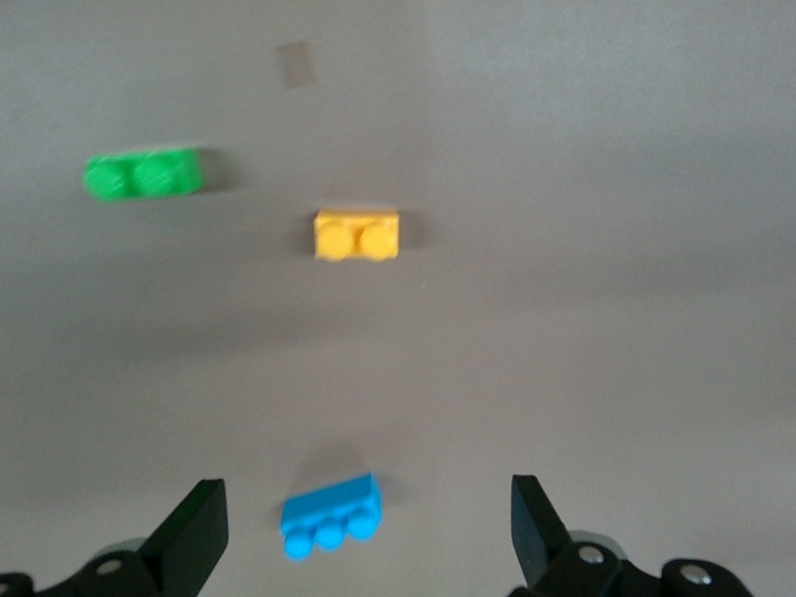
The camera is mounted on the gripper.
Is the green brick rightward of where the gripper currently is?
No.
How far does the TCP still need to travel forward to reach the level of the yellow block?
8.0 inches.
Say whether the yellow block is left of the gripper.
Yes.
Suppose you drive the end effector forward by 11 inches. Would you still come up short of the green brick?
No.
